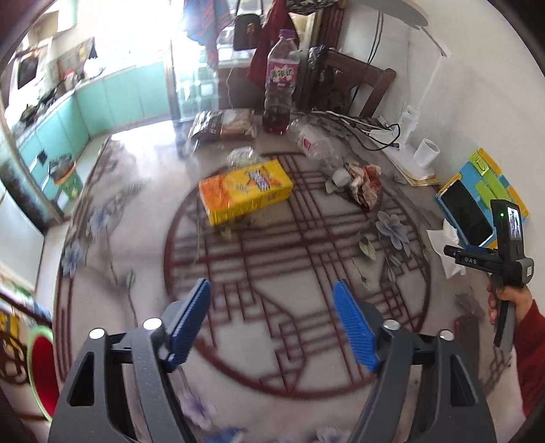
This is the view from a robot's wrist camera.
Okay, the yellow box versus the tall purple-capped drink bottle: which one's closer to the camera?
The yellow box
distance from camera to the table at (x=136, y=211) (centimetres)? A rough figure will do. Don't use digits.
Thirty centimetres
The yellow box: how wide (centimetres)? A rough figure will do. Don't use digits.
Seven centimetres
